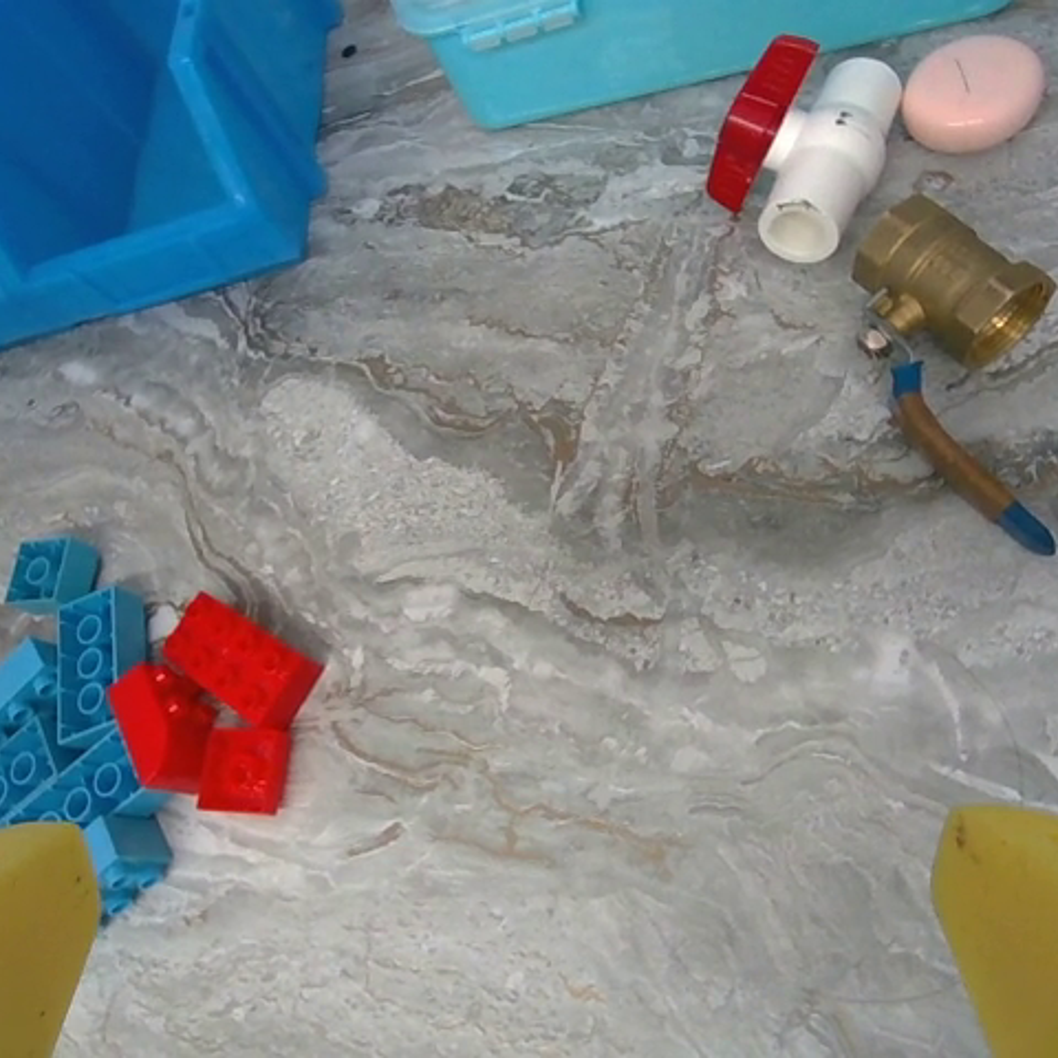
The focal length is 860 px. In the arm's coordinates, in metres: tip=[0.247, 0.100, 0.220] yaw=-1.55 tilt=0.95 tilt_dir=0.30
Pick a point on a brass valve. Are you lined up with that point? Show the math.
Brass valve: at (948, 283)
Going straight down, the gripper lands at: (753, 910)
Error right in the image ≈ 0.095 m
Error up in the image ≈ 0.188 m
Image right, in the arm's axes = (cos(yaw), sin(yaw)) = (cos(-1.55), sin(-1.55)) = (0.021, -1.000)
Image up, in the arm's axes = (-sin(yaw), cos(yaw)) = (1.000, 0.021)
Move = error right × image right + error up × image up = 0.095 × (0.021, -1.000) + 0.188 × (1.000, 0.021) = (0.190, -0.091) m
New position = tip + move = (0.247, 0.100) + (0.190, -0.091) = (0.437, 0.009) m
Length of the move = √(0.190² + (-0.091)²) = 0.211 m
Lined up (within 0.02 m)? 0.211 ≥ 0.02, so no
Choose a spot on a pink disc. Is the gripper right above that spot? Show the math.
Pink disc: at (973, 93)
Going straight down, the gripper lands at: (753, 910)
Error right in the image ≈ 0.125 m
Error up in the image ≈ 0.279 m
Image right, in the arm's axes = (cos(yaw), sin(yaw)) = (cos(-1.55), sin(-1.55)) = (0.021, -1.000)
Image up, in the arm's axes = (-sin(yaw), cos(yaw)) = (1.000, 0.021)
Move = error right × image right + error up × image up = 0.125 × (0.021, -1.000) + 0.279 × (1.000, 0.021) = (0.282, -0.119) m
New position = tip + move = (0.247, 0.100) + (0.282, -0.119) = (0.529, -0.019) m
Length of the move = √(0.282² + (-0.119)²) = 0.306 m
Lined up (within 0.02 m)? 0.306 ≥ 0.02, so no
